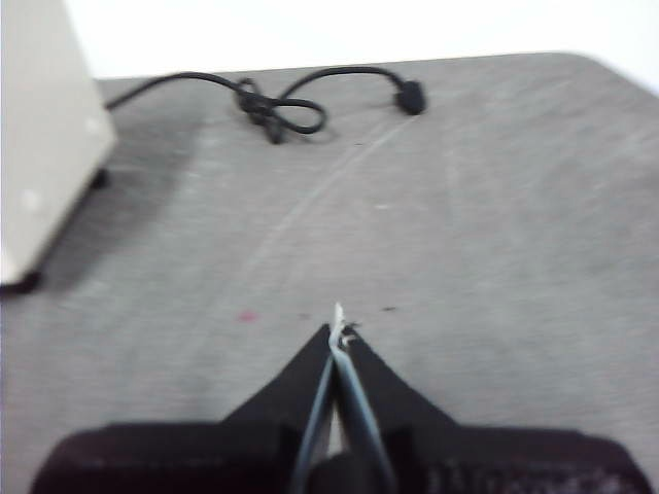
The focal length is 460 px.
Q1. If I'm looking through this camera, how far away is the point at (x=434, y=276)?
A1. About 31.2cm.

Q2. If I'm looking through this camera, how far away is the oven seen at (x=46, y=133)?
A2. About 32.2cm.

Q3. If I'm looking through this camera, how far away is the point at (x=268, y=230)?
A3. About 36.4cm.

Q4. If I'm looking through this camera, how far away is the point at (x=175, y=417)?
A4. About 23.6cm.

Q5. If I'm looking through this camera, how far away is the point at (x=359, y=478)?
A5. About 9.2cm.

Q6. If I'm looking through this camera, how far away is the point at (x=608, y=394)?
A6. About 23.6cm.

